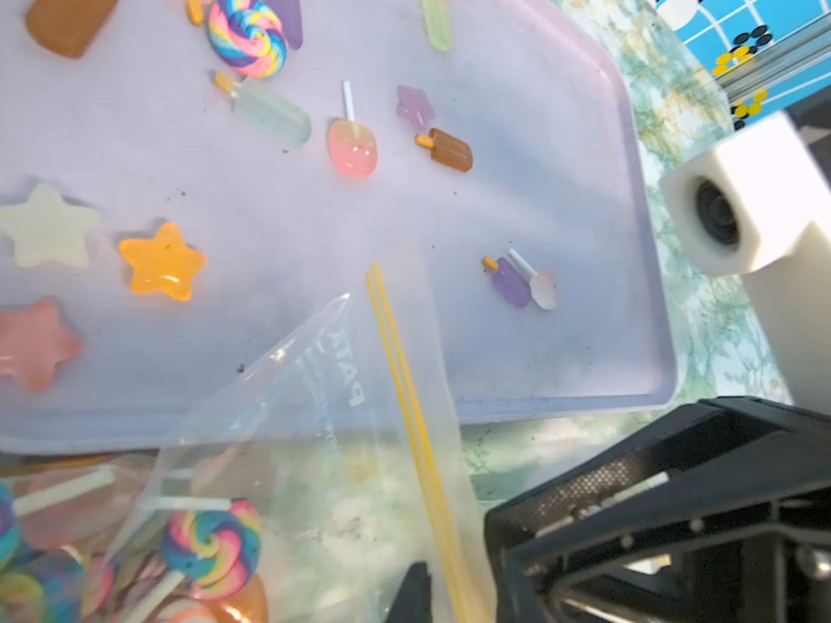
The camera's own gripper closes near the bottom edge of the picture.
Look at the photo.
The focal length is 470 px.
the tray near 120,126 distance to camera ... 14.7 cm.
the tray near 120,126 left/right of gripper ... Left.
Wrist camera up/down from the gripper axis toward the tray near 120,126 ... Up.
